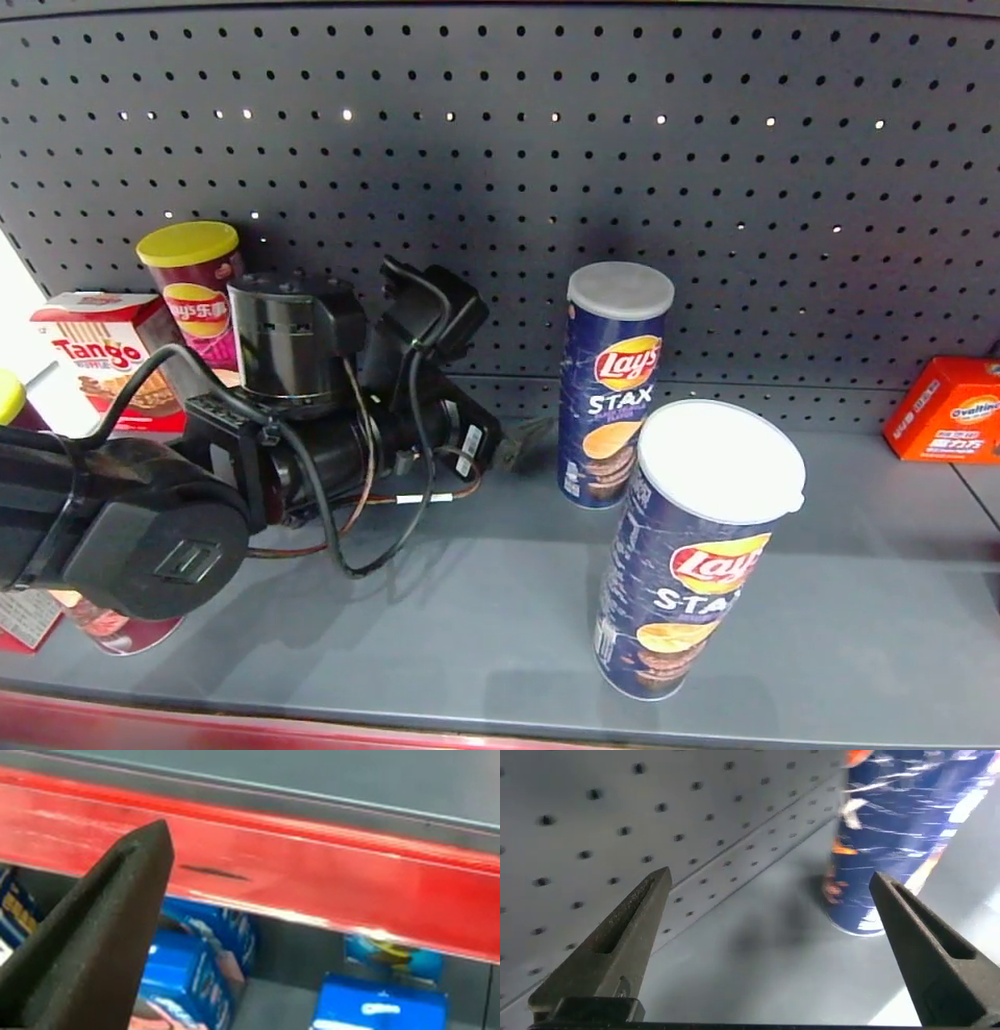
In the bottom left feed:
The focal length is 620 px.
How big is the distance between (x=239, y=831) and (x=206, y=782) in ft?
0.075

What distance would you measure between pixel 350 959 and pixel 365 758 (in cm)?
44.3

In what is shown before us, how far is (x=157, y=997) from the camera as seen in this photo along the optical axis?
53.5 centimetres

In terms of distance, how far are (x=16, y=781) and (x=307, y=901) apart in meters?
0.120

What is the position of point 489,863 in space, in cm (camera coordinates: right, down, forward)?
(8.2, -0.9, 20.0)

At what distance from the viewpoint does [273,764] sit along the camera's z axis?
9.22 inches

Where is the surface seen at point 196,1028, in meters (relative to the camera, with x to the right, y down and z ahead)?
(-0.045, 0.126, 0.585)

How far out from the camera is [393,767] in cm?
22.4

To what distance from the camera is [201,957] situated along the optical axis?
1.825ft

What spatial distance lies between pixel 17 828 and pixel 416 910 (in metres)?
0.164

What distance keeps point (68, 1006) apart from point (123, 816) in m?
0.168

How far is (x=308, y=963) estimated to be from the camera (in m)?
0.662

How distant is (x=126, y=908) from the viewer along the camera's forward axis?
103 mm

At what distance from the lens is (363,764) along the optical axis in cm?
22.8

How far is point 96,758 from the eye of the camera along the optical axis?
0.247m

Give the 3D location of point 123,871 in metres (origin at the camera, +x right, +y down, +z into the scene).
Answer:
(-0.020, -0.003, 0.108)

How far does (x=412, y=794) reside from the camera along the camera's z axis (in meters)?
0.217
